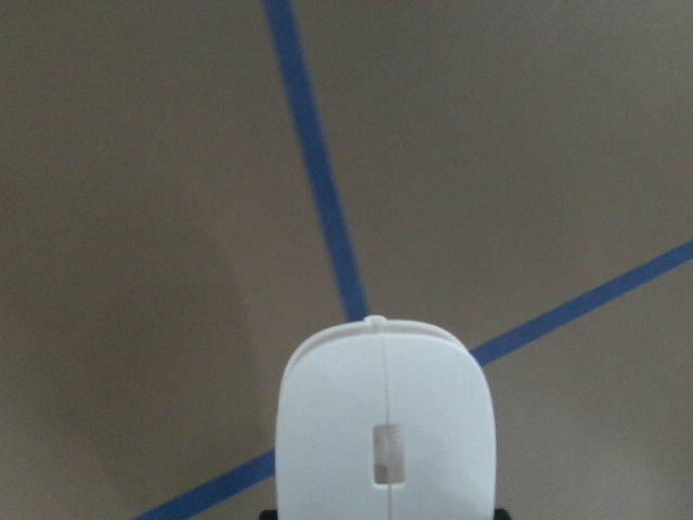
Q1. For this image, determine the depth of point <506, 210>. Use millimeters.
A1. It's 236 millimeters away.

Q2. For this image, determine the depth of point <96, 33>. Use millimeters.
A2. It's 173 millimeters away.

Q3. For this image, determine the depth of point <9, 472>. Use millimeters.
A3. It's 176 millimeters away.

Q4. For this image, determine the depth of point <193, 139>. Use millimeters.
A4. It's 186 millimeters away.

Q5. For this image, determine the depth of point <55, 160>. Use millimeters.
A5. It's 172 millimeters away.

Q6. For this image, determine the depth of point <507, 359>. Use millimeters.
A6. It's 240 millimeters away.

